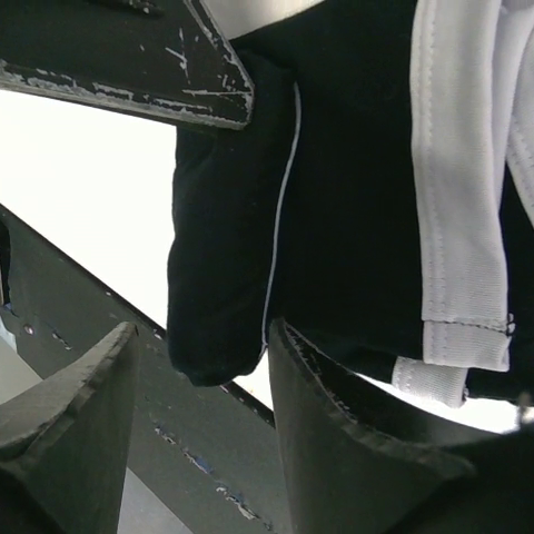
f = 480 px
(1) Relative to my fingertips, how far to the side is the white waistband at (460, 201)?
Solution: right: 0.07 m
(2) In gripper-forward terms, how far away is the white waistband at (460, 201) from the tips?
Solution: around 0.01 m
